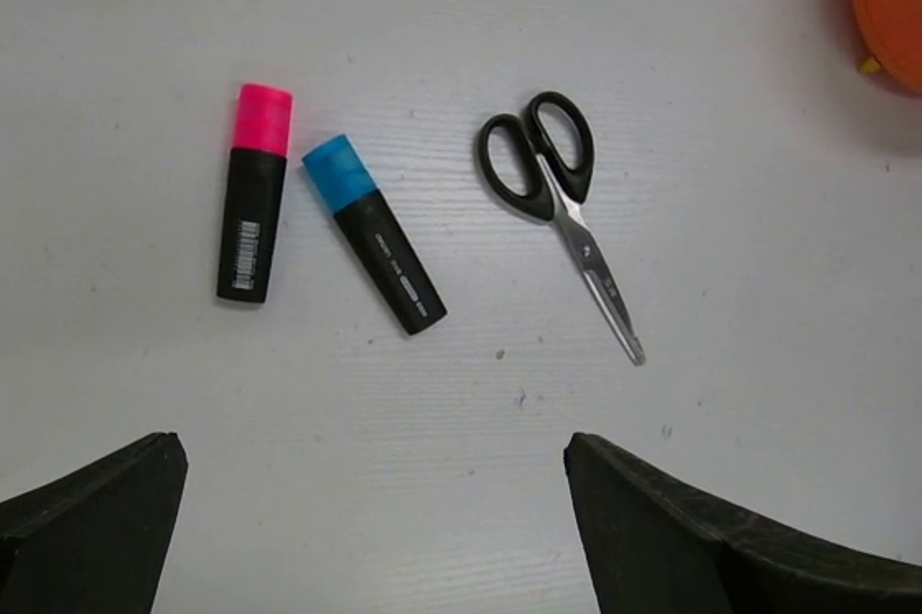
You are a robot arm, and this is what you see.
Would turning the camera right swing it toward or away from the round orange organiser @ (x=894, y=28)?
A. toward
B. away from
A
Splitting the photo down the middle, which half would be wrong to throw away if the part of the round orange organiser @ (x=894, y=28) is needed, right or left?
A. left
B. right
B
